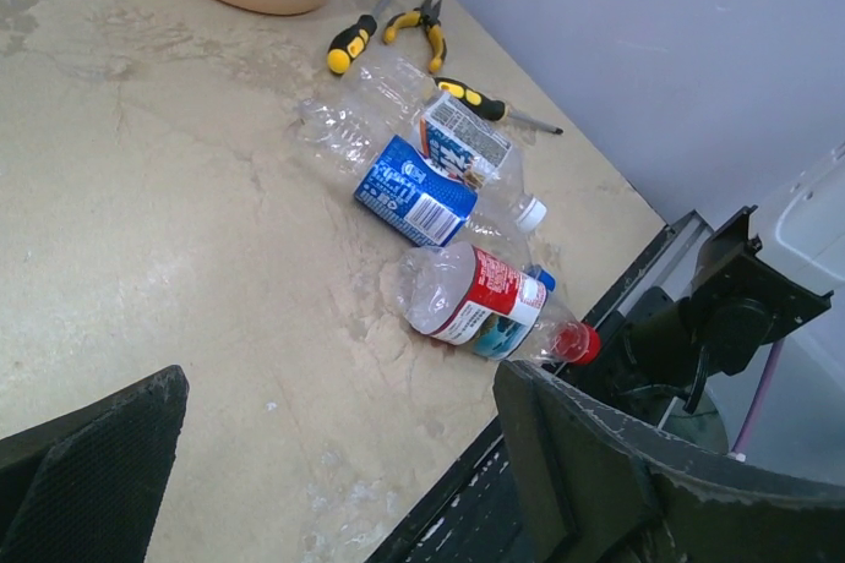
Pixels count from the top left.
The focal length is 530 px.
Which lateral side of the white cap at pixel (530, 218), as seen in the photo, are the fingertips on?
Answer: left
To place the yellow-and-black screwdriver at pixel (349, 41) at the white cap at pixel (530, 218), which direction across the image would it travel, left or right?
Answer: right
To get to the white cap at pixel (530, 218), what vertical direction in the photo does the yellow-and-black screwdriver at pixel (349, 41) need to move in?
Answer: down
